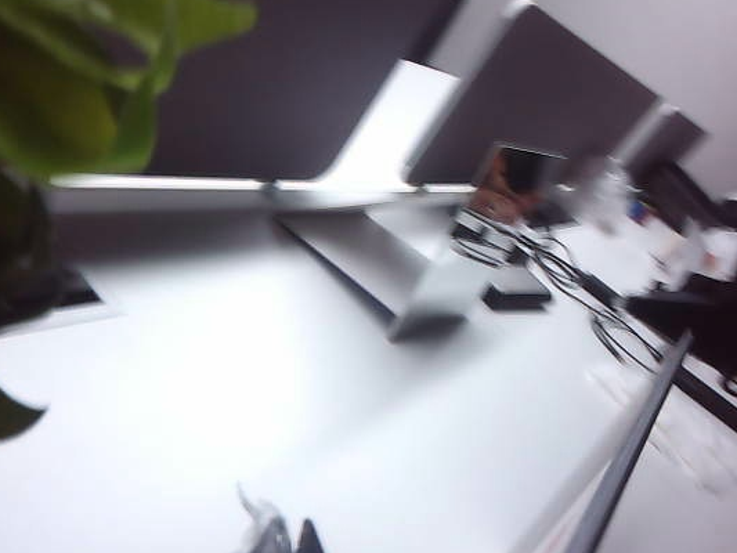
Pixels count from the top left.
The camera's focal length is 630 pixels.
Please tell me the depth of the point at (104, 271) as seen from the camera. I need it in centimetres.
50.5 cm.
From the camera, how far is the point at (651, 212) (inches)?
94.9 in.
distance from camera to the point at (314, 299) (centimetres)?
64.8 cm.
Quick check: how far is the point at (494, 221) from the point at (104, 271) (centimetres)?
39.1 cm.
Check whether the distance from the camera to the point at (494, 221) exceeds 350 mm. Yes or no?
Yes.
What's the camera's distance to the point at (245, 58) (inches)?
23.8 in.
